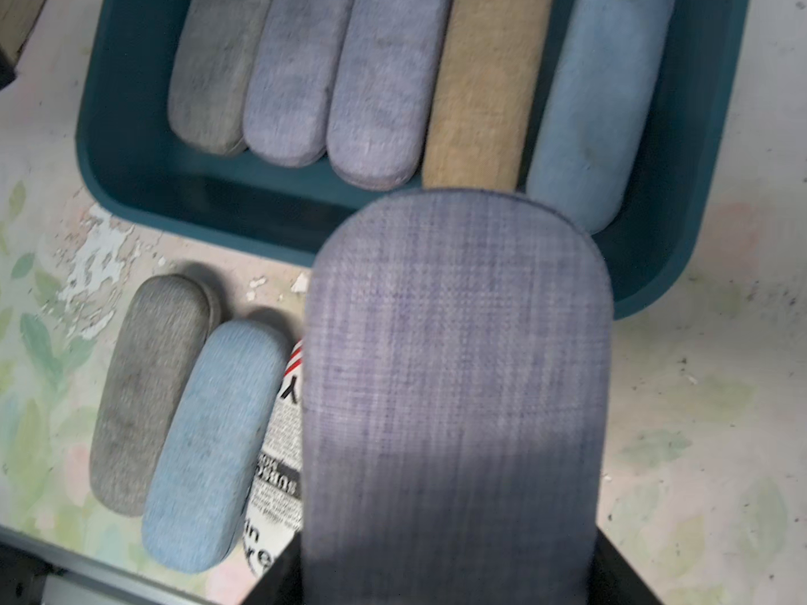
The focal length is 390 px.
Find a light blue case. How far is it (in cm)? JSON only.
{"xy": [195, 509], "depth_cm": 24.8}
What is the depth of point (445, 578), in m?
0.07
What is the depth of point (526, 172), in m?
0.24
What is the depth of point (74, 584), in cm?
29.9
